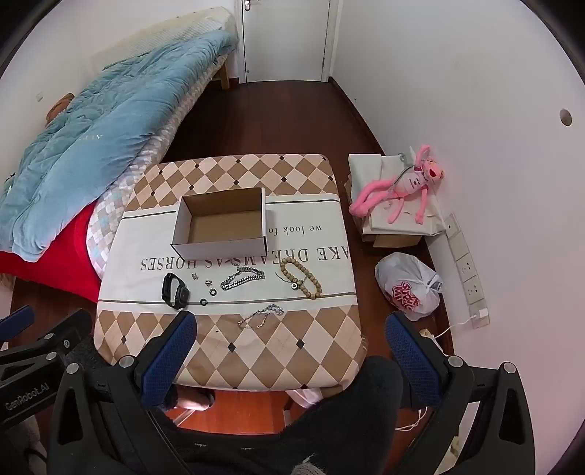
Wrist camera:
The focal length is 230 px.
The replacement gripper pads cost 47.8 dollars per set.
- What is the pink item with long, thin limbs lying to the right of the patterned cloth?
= A plush toy
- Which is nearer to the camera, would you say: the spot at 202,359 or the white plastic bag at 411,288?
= spot at 202,359
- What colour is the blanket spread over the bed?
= Blue
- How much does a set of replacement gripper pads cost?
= A set of replacement gripper pads costs 47.8 dollars.
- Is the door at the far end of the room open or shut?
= Shut
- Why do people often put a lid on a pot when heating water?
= A lid keeps the heat in so the water boils sooner.
